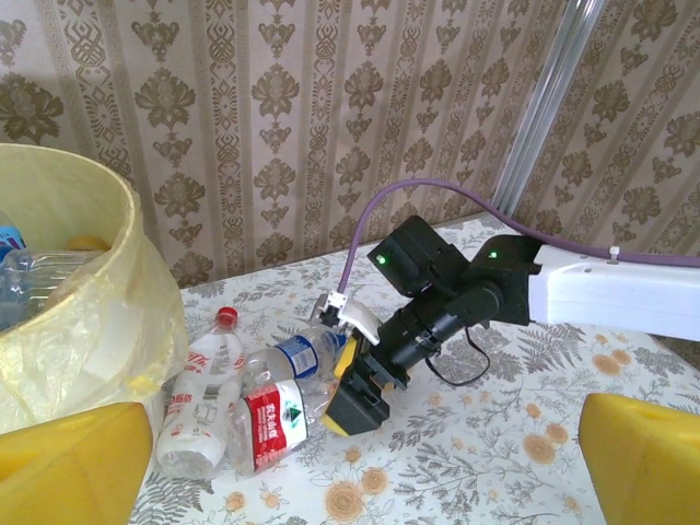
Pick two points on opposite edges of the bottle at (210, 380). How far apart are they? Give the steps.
True span ≈ 23.0 cm
Opposite edges: (182, 476), (232, 308)
Apparent span = √((232 − 182)² + (476 − 308)²) = 175 px
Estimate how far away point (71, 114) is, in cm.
46.8
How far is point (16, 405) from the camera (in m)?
0.222
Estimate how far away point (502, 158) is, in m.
0.927
